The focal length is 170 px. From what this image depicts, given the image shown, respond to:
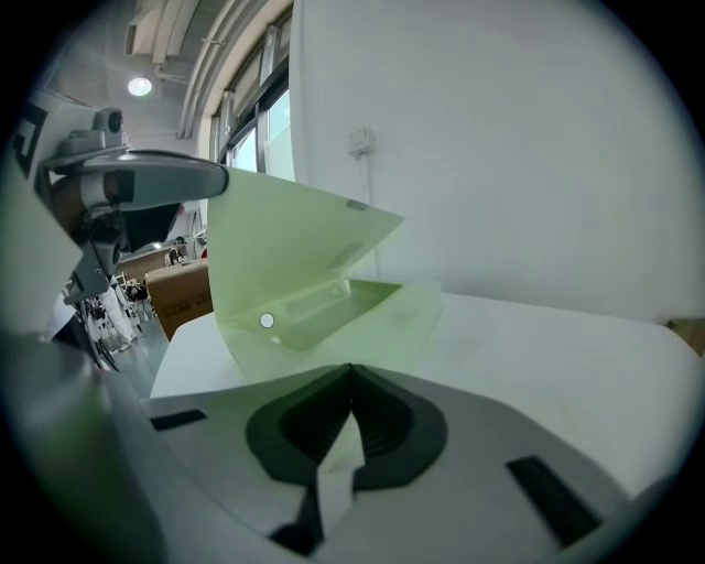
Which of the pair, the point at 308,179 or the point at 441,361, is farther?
the point at 308,179

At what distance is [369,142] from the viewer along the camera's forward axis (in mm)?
450

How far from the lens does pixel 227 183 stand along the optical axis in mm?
96

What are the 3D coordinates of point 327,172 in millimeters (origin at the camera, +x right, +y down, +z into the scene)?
(-109, -451, 601)

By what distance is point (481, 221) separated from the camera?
1.154 feet

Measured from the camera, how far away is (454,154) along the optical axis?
338mm

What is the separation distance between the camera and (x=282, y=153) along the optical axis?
1.224 m

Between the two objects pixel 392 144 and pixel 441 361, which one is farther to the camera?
pixel 392 144

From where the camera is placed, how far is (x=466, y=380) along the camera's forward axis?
0.152 m

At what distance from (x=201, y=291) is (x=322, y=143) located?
89.3 cm

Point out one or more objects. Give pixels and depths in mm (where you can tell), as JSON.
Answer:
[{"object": "inner pocket", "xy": [354, 313]}, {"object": "socket", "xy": [360, 139], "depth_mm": 455}]

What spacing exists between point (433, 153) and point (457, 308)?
1.381ft

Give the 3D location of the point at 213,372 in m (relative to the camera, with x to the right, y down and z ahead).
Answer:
(-0.229, 0.147, 0.200)

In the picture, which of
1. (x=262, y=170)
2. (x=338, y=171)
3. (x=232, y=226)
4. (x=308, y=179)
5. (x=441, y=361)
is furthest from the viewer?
(x=262, y=170)

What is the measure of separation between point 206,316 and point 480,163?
3.022 ft

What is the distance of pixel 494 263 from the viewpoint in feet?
1.178

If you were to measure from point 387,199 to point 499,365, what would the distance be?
0.512 m

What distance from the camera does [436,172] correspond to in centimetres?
38.3
